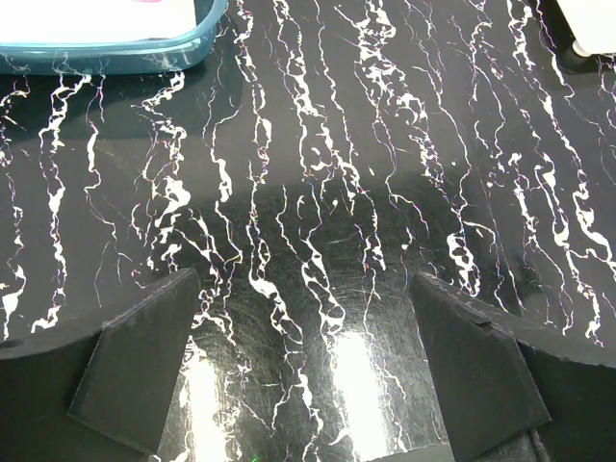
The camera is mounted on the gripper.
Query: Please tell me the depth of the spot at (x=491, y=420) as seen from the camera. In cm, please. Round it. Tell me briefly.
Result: About 9 centimeters from the camera.
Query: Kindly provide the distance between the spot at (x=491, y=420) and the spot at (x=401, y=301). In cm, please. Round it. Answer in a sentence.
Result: My estimate is 31 centimeters.
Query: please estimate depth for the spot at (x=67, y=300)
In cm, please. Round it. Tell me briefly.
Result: Depth: 36 centimeters.
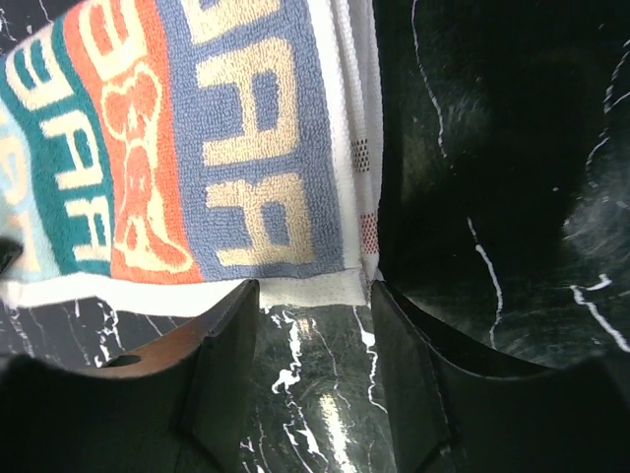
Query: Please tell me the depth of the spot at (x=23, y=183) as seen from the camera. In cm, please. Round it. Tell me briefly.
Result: About 22 centimeters from the camera.
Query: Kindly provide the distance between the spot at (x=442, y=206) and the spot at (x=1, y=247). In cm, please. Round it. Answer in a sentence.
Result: My estimate is 26 centimeters.
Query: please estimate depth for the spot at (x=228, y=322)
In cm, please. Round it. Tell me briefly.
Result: Depth: 10 centimeters.
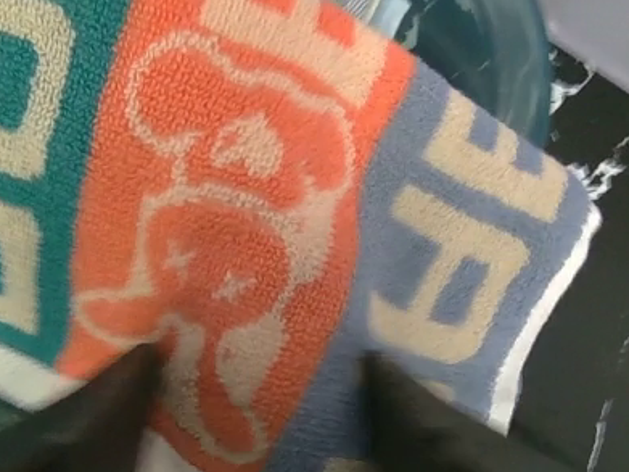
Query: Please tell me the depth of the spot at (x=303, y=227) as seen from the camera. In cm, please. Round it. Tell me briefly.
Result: About 12 centimeters from the camera.
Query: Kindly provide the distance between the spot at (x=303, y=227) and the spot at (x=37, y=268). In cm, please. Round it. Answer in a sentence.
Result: My estimate is 6 centimeters.
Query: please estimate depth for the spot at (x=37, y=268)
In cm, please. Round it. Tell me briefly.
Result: Depth: 14 centimeters.
